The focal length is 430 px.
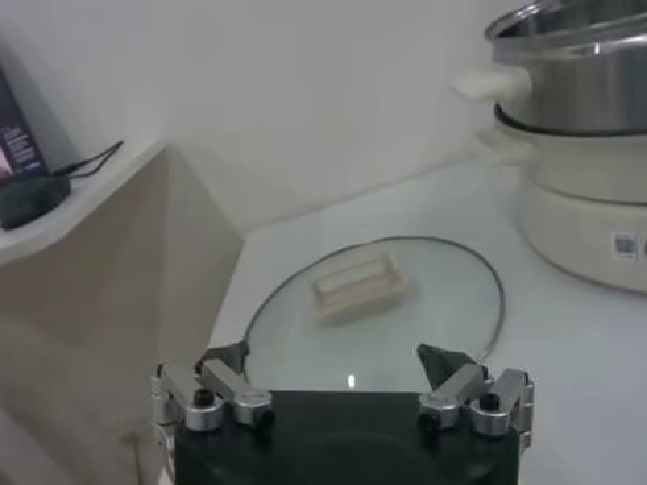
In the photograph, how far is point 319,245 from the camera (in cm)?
63.0

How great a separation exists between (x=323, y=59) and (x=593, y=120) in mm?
431

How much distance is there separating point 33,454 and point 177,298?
675 millimetres

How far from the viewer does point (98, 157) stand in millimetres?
701

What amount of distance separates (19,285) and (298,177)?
0.60 metres

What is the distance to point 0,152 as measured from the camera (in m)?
0.66

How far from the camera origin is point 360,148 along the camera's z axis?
0.70 metres

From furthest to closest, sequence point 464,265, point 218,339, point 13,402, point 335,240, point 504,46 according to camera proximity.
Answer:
point 13,402, point 335,240, point 218,339, point 464,265, point 504,46

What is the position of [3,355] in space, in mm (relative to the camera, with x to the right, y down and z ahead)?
(-701, 246, 928)

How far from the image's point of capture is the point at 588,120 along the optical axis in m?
0.30

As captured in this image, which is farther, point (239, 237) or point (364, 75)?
point (239, 237)

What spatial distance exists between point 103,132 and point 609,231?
707 millimetres

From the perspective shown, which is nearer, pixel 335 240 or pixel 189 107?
pixel 335 240

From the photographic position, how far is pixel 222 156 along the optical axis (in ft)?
2.34

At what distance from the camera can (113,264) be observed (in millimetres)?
810

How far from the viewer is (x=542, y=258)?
0.44 meters

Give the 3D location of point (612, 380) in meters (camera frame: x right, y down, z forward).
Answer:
(0.206, 0.098, 0.308)

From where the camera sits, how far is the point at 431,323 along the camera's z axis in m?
0.41

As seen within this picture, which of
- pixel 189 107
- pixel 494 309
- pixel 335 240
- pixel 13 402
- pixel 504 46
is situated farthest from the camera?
pixel 13 402

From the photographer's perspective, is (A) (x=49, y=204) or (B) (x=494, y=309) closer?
(B) (x=494, y=309)

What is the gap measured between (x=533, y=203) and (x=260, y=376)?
31.4cm

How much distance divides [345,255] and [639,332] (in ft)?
1.07

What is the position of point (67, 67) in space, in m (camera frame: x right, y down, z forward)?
(-0.394, -0.268, 0.657)
